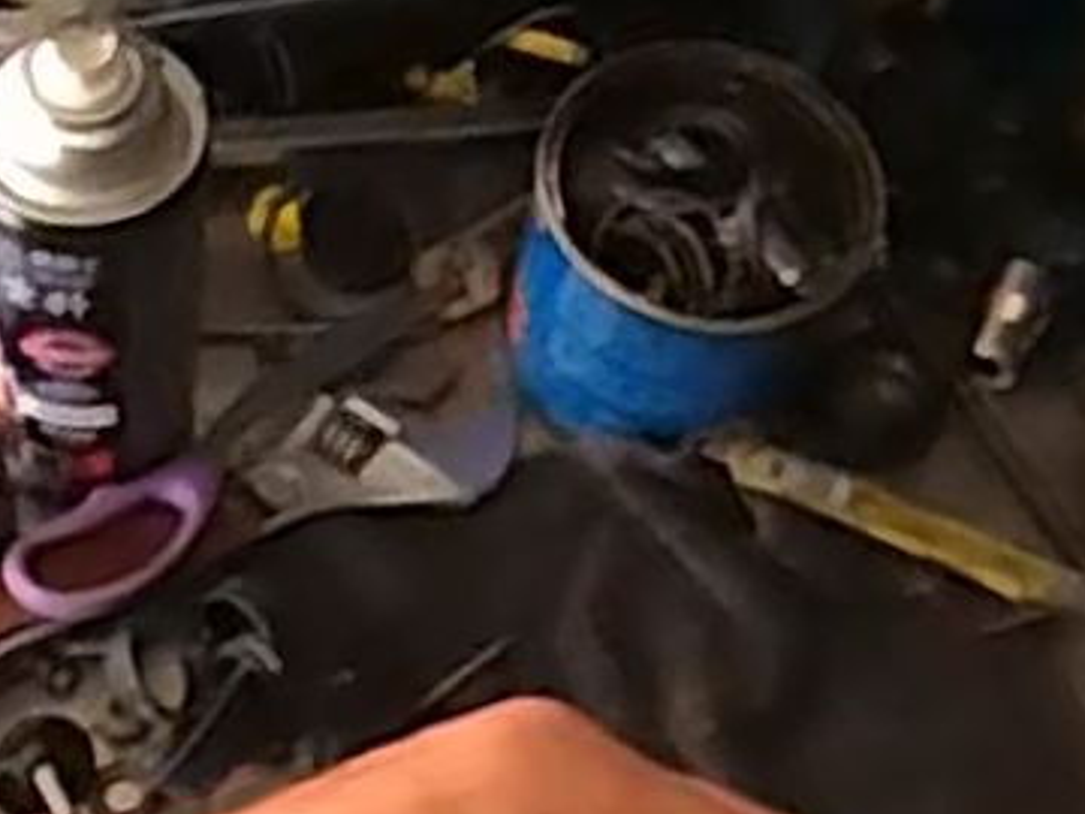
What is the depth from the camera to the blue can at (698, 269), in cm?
70.1
